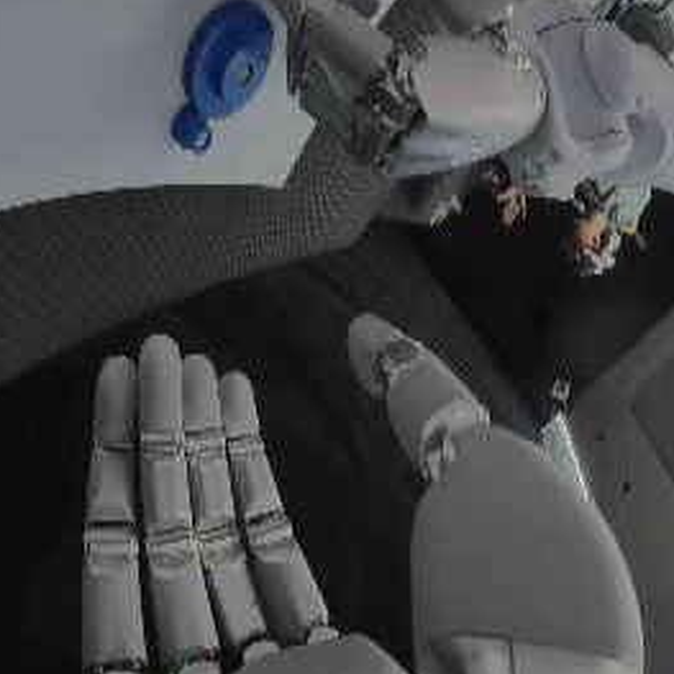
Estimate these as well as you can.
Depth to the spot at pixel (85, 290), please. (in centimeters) Looks like 21.1 cm.
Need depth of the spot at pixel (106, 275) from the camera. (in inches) That's 8.7 in.
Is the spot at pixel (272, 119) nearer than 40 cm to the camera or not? Yep.
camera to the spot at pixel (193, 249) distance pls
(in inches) It's 11.9 in away.
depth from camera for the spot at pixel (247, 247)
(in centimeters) 39.2 cm, roughly.
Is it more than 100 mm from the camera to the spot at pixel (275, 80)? Yep.
